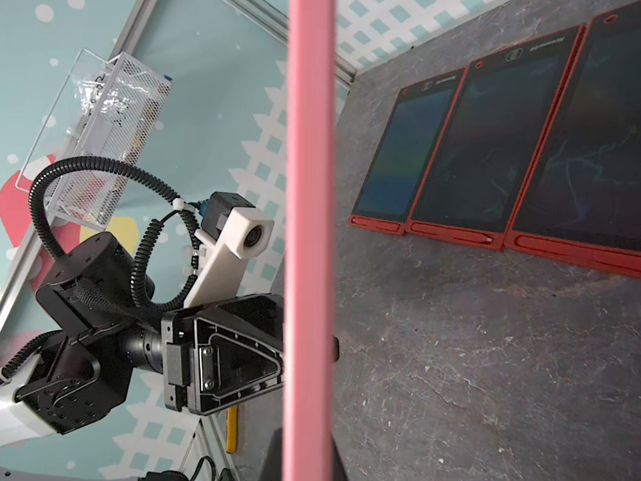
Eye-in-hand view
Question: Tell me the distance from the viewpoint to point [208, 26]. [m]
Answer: around 0.793 m

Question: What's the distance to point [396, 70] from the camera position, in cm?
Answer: around 71.0 cm

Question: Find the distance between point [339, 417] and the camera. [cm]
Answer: around 49.0 cm

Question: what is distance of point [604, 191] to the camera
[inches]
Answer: around 12.7 in

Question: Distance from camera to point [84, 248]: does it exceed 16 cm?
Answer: yes

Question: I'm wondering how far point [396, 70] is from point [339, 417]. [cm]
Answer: around 53.4 cm

